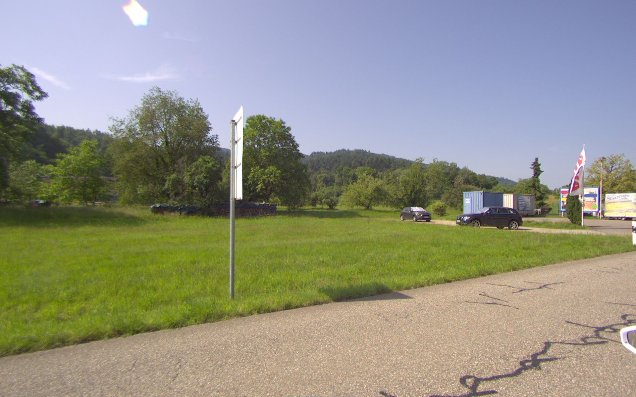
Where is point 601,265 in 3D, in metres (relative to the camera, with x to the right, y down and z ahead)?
(7.14, 1.58, 8.28)

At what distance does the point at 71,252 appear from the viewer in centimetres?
1068

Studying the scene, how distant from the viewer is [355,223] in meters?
25.1

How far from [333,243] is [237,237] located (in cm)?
529

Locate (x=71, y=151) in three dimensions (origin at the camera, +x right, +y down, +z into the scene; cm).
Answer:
(-2814, -535, 3690)

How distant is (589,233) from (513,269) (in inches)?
477

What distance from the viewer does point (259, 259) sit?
9409mm

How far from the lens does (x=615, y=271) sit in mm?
7584

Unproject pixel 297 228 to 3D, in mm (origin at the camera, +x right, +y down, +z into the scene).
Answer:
(-1440, 1655, 20283)

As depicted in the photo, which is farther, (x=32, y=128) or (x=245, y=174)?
(x=245, y=174)

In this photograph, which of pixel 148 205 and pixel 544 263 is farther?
pixel 148 205

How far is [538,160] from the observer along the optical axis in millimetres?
49241

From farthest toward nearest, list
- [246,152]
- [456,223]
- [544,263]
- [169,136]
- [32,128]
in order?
[169,136], [246,152], [32,128], [456,223], [544,263]

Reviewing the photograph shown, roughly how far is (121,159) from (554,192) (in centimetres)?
5289

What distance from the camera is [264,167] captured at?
39.2 meters

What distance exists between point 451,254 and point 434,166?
4923cm

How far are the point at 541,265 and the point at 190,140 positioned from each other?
37.9 m

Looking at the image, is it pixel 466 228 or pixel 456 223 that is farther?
pixel 456 223

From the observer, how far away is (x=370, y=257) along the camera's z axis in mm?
9855

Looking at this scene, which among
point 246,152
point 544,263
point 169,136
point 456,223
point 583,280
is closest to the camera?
point 583,280

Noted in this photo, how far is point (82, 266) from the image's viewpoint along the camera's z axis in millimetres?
8304

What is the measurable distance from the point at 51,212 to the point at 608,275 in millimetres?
34765

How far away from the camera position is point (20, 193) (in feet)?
119
